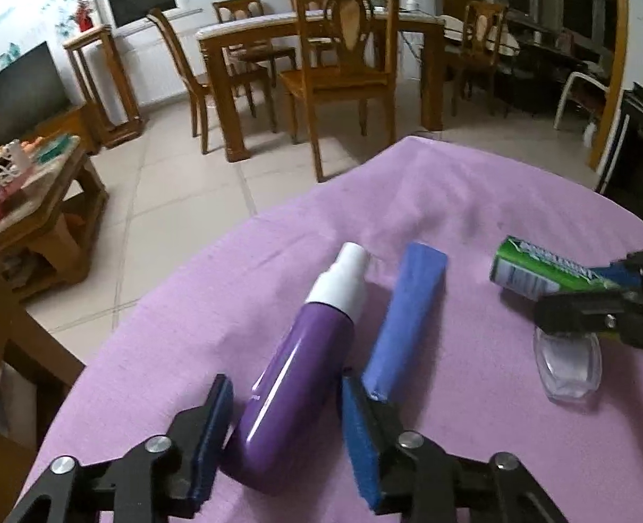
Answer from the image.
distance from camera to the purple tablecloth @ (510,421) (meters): 0.104
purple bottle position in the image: (298,382)
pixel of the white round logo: White round logo not visible.
